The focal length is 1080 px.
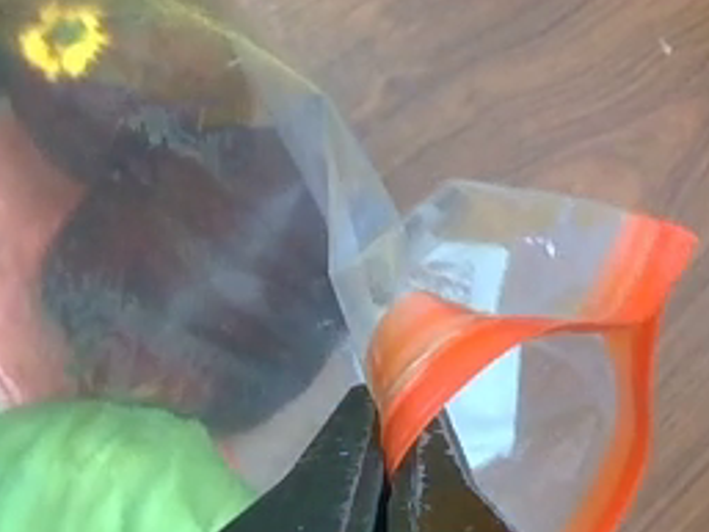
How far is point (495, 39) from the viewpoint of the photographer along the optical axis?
421 millimetres

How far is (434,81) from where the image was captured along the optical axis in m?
0.41

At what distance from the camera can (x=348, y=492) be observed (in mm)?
103

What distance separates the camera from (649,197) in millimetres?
442

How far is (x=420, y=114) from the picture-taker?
40.6 centimetres

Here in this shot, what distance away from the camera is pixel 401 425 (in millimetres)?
124

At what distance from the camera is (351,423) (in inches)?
5.01

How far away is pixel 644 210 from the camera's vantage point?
440mm
